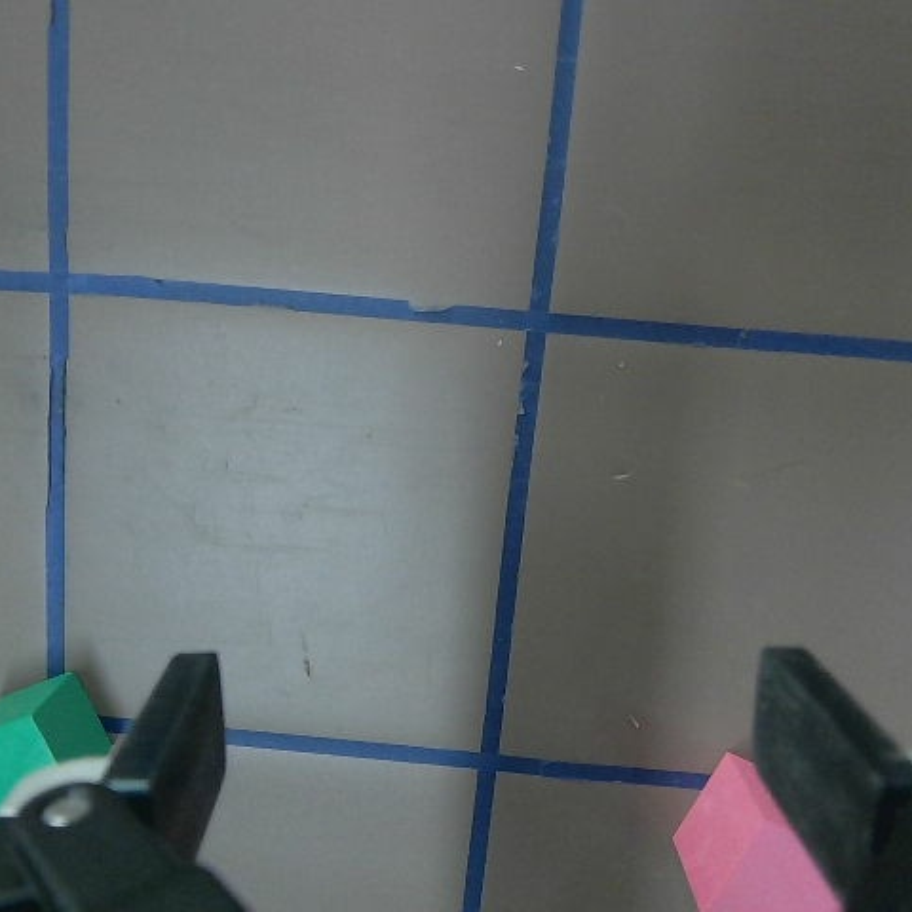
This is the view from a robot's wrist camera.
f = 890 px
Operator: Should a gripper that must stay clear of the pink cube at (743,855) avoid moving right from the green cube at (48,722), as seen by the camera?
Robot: Yes.
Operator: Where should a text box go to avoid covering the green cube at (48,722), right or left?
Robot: Right.
